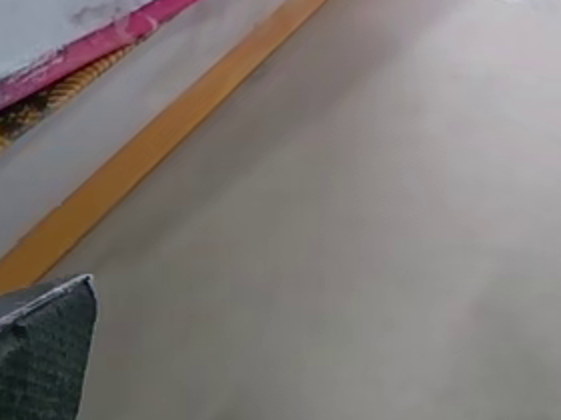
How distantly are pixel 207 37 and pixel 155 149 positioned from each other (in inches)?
1.12

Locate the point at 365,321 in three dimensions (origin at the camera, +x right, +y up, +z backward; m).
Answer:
(0.016, -0.021, -0.146)

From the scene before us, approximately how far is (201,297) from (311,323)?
0.071 ft

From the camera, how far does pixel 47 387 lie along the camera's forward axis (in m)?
0.08

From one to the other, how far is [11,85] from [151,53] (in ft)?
0.12

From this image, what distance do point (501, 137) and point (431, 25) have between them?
49 mm

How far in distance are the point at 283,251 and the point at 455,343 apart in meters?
0.04

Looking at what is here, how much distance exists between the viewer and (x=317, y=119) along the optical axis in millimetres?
188

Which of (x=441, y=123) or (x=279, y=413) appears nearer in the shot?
(x=279, y=413)

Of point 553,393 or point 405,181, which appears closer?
point 553,393

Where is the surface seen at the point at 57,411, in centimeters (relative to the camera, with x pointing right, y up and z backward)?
(-2.4, -2.2, -8.6)

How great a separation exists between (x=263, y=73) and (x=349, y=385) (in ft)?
0.30

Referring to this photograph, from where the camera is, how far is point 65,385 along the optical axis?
0.292 feet

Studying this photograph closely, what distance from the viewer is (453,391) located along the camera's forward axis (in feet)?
0.45

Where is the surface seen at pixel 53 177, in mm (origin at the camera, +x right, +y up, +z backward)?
(-43, 6, -150)

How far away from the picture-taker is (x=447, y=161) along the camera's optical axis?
0.18 metres

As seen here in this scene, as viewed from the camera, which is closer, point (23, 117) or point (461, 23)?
point (23, 117)

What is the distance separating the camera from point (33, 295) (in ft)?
0.29

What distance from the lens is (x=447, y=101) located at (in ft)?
0.63

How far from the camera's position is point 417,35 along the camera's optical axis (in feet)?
0.70

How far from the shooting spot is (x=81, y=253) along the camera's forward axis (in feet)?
0.52
